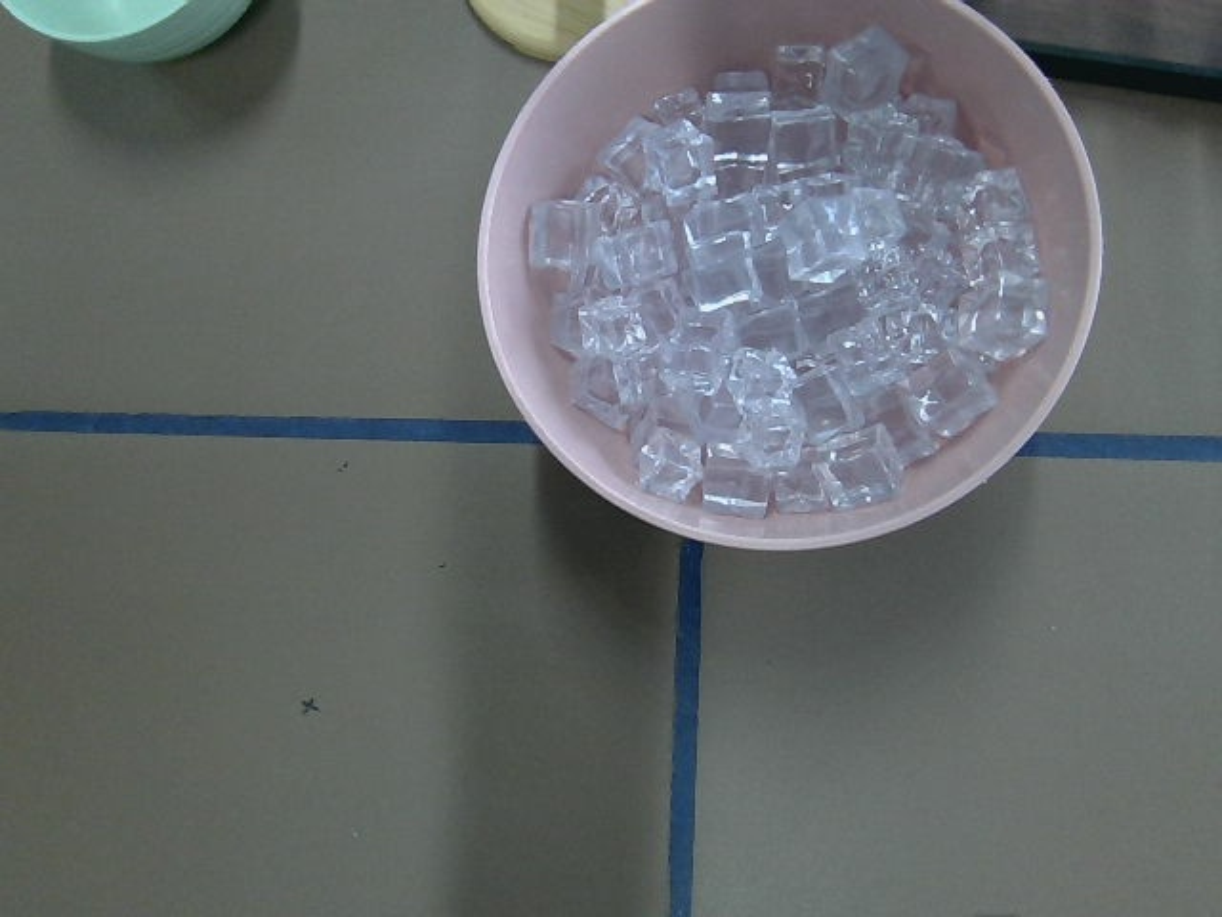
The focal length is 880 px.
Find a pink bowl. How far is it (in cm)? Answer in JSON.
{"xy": [663, 46], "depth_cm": 32.7}
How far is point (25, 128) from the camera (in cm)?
44.9
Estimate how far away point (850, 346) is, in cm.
32.0
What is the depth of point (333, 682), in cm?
39.4
